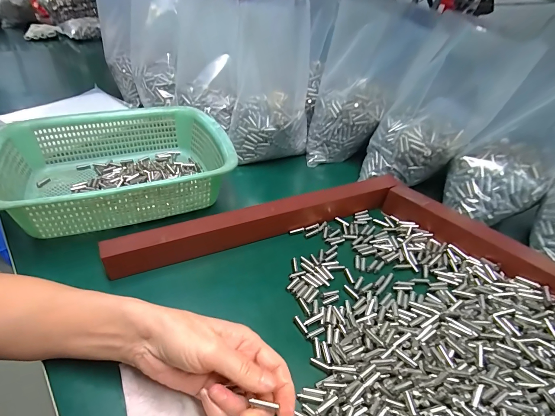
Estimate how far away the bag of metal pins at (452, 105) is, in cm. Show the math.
Endpoints: (502, 35), (360, 180)
True span ≈ 27.4 cm
Span in the image = √((502 - 360)² + (180 - 35)²) = 203 px
Focal length ≈ 300 px
Distance from the camera = focal length × true span / span in the image = 300 × 27.4 / 203 = 40.5 cm
